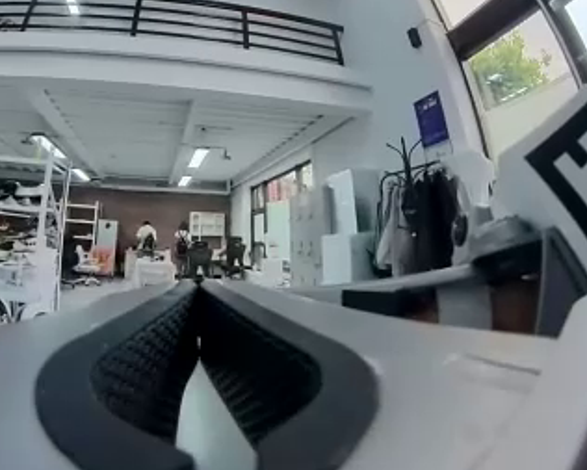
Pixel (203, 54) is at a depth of 84.1 inches.
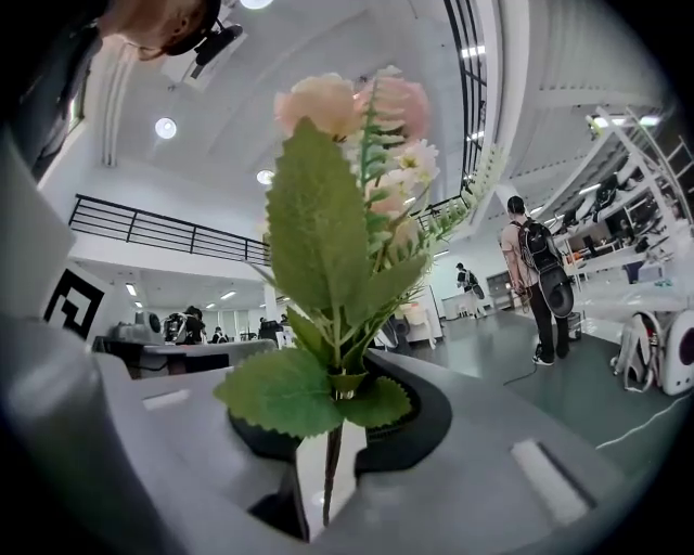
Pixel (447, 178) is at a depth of 209.8 inches.
